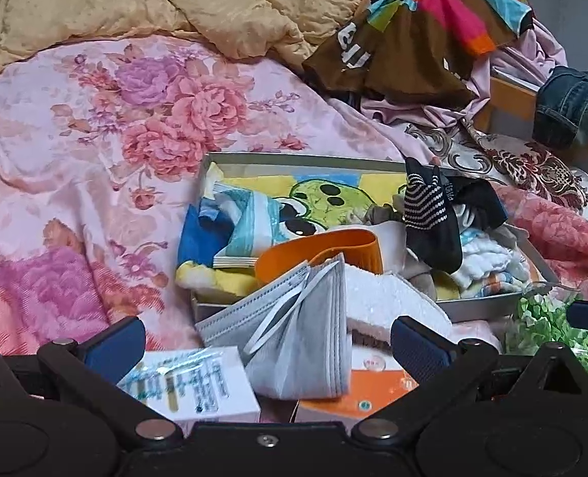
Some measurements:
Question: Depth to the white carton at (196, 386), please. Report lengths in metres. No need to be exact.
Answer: 0.18 metres

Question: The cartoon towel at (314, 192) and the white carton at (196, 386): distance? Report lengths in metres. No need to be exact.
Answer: 0.32 metres

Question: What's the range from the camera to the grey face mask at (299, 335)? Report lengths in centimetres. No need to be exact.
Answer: 21 centimetres

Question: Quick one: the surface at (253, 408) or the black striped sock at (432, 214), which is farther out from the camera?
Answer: The black striped sock at (432, 214)

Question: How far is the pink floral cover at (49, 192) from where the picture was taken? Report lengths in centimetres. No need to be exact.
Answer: 33 centimetres

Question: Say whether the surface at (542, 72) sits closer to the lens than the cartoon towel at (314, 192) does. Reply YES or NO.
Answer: NO

